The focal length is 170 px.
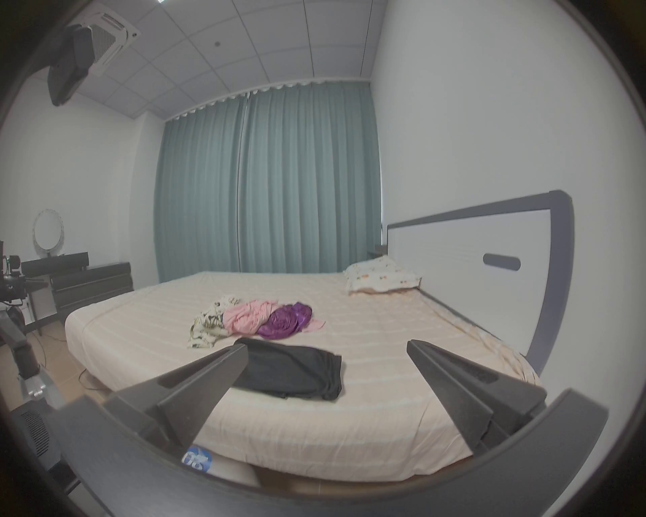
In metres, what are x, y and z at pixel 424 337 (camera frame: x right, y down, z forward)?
(0.345, 0.264, 0.506)

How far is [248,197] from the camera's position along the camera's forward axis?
1.918m

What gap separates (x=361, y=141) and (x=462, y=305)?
1972mm

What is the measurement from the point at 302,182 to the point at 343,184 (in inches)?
17.92

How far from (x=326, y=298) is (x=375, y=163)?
1.675 m

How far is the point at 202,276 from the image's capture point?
1486mm

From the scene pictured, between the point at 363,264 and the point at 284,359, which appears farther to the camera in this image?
the point at 363,264

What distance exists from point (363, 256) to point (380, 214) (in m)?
0.514

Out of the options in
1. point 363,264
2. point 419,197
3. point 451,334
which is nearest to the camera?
point 451,334

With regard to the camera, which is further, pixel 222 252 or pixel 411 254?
pixel 222 252

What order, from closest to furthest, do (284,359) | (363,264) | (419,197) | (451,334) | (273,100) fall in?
(284,359), (451,334), (419,197), (363,264), (273,100)

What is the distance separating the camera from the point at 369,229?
191.4 centimetres

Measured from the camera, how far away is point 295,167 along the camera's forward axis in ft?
6.065

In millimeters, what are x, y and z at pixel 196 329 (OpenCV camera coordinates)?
(-433, 241, 497)

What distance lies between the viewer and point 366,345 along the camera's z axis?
50.3cm

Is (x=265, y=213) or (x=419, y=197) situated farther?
(x=265, y=213)

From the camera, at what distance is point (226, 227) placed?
6.493ft

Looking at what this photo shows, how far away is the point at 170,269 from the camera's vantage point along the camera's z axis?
2.109 m

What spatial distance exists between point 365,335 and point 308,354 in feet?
0.766

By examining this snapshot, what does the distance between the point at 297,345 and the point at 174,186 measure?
2853 millimetres

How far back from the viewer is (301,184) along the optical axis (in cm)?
187.0

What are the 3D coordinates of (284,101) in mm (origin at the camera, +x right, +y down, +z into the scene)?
(-489, -2034, 1742)

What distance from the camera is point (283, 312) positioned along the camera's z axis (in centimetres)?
65.8
